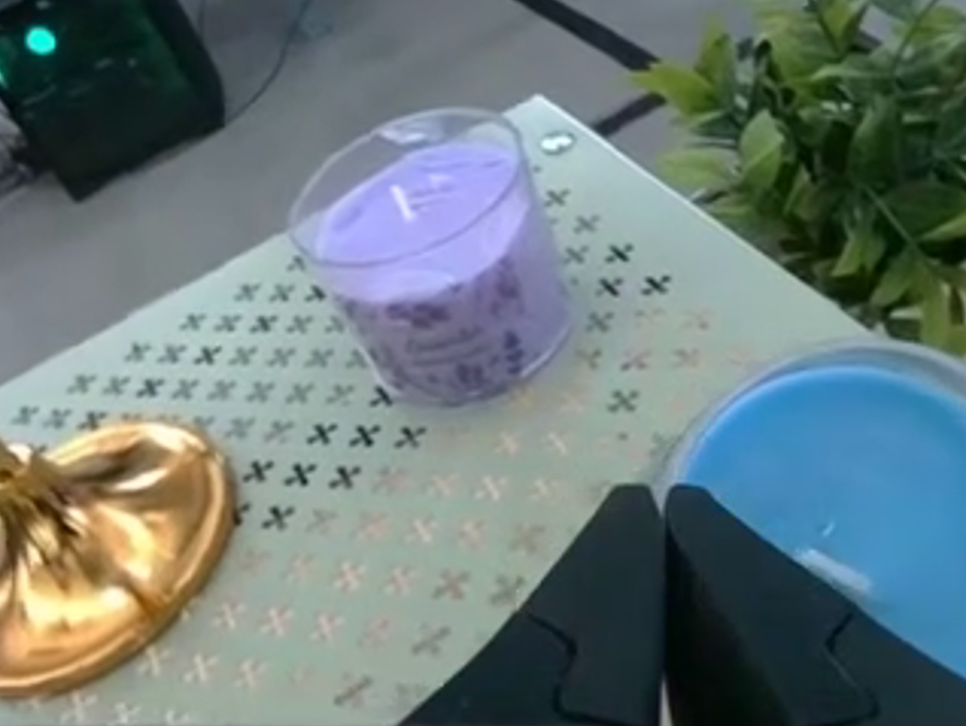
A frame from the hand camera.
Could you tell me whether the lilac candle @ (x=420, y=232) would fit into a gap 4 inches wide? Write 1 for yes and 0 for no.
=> 1
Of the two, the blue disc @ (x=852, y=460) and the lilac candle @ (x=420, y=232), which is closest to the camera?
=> blue disc
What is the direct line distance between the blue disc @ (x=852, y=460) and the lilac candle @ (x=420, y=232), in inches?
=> 4.2
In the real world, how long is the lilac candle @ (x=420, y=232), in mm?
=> 67
